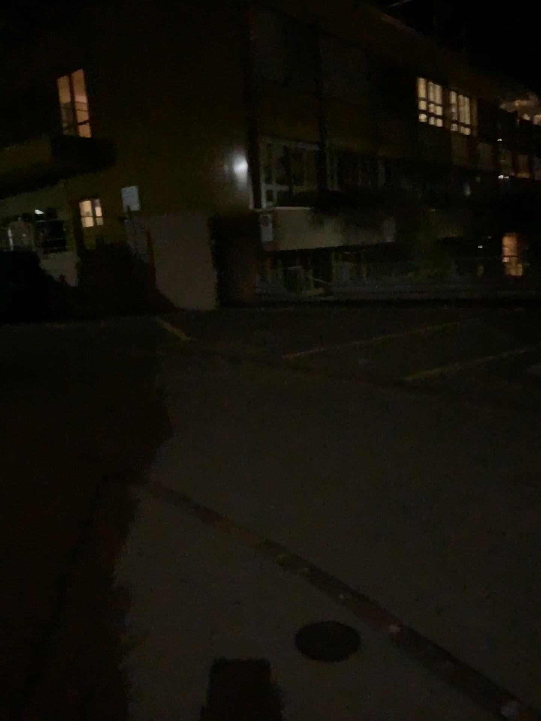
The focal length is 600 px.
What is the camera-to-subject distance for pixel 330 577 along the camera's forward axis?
2916mm

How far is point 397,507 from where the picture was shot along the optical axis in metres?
3.67

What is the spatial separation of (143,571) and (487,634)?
5.39 ft

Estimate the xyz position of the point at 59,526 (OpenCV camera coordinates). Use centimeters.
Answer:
(-127, 106, 365)

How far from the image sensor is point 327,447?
4.84 metres

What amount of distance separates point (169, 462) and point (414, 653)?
2.77 metres

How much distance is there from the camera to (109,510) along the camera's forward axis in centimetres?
388

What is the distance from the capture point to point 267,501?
12.7 ft

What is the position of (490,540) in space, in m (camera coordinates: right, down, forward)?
(1.17, 1.00, 3.19)

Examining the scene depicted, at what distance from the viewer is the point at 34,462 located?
15.8 feet

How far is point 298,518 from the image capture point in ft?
11.8

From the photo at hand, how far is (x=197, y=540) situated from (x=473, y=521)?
5.16 feet

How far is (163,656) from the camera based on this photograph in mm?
2379

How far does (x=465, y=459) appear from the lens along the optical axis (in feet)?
14.5

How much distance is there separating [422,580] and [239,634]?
3.01 ft

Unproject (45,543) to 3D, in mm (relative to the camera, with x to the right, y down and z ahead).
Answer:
(-1278, 1089, 3428)
